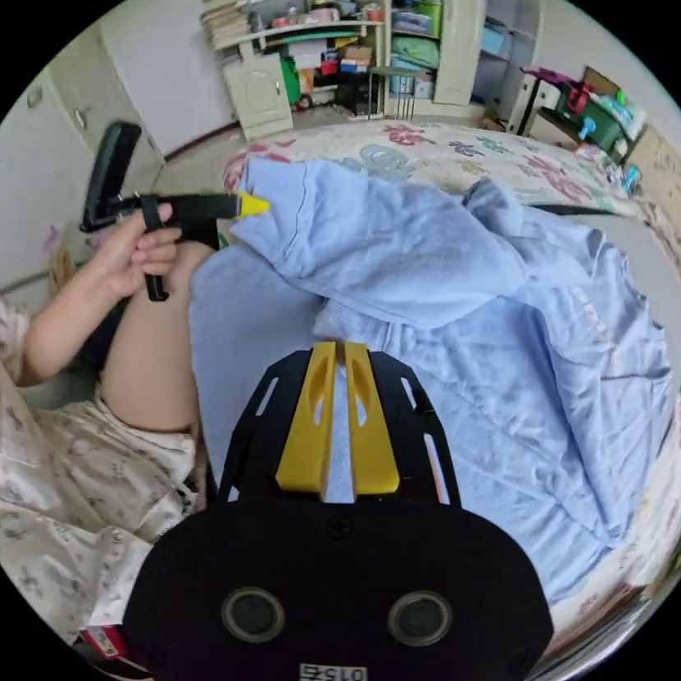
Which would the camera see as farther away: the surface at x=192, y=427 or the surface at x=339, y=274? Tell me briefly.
The surface at x=192, y=427, I'd say.

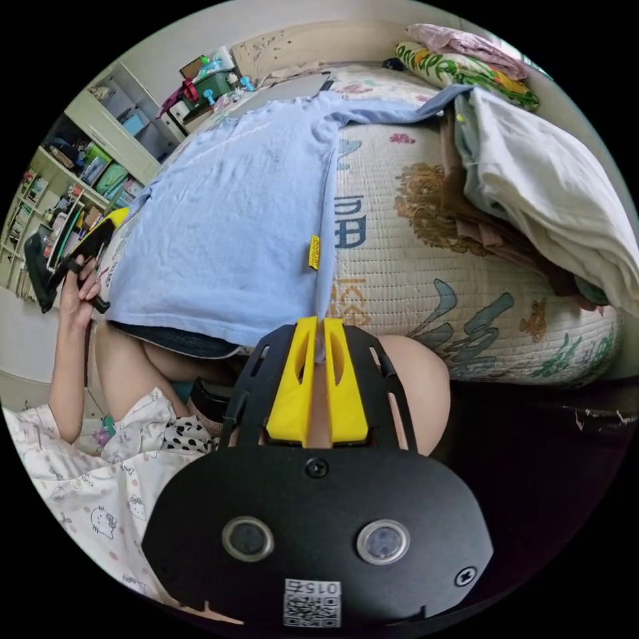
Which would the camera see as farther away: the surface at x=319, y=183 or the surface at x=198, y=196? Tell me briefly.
The surface at x=198, y=196, I'd say.

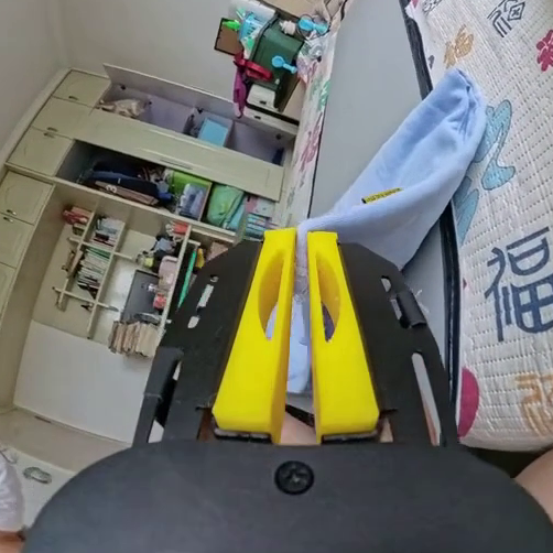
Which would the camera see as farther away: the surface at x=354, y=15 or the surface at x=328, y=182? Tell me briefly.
The surface at x=354, y=15, I'd say.

